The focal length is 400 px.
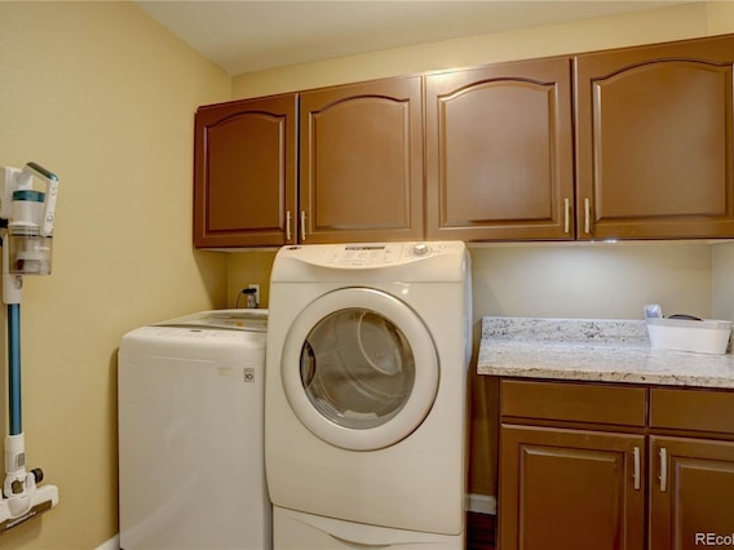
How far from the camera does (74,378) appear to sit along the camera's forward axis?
4.93ft

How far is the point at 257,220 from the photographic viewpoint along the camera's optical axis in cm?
199

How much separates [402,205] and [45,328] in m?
1.42

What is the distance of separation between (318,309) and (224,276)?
3.86ft

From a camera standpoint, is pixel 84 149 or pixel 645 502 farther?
pixel 84 149

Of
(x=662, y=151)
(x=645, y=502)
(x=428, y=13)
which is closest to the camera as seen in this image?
(x=645, y=502)

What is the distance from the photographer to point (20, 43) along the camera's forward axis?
1323mm

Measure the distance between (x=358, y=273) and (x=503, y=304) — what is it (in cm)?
95

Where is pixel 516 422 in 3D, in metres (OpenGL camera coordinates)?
(0.51, -0.51, -1.39)

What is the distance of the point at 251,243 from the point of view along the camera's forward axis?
2006mm

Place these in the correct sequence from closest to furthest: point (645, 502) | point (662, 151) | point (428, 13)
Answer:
point (645, 502)
point (662, 151)
point (428, 13)

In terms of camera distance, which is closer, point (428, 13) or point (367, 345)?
point (367, 345)

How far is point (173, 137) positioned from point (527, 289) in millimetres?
1915

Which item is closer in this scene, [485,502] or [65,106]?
[65,106]

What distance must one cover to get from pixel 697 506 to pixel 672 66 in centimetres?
154

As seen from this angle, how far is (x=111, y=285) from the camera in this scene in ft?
5.41

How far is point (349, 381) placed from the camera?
1.52m

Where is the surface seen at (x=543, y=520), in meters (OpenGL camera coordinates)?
(0.59, -0.82, -1.35)

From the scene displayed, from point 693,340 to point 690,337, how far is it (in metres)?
0.01

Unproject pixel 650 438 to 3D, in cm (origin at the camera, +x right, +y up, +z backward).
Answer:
(90, -52, -128)

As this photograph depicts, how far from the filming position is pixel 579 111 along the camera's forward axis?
1.61m

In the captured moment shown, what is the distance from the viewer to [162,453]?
1.56m

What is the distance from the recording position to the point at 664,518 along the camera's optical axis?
1.26 m
